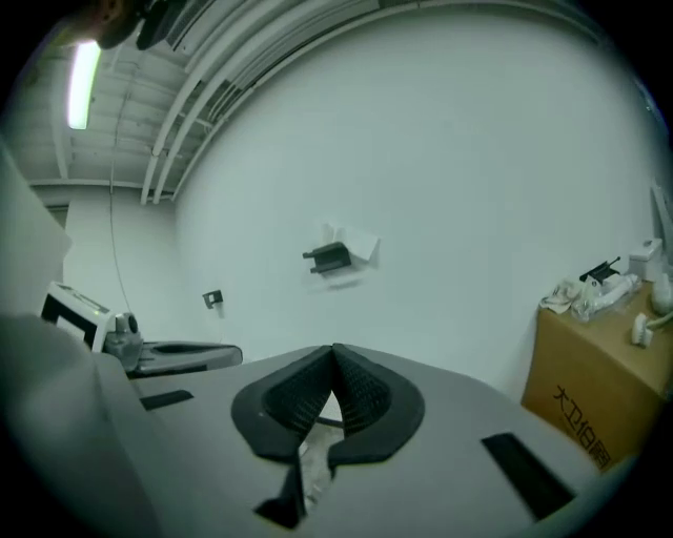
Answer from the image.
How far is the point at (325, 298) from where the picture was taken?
0.732 m
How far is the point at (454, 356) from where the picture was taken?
0.515 m
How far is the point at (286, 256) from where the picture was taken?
0.800 m
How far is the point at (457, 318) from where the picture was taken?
0.507 m
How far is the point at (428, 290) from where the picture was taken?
0.549 m
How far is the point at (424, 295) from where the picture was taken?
0.557 m
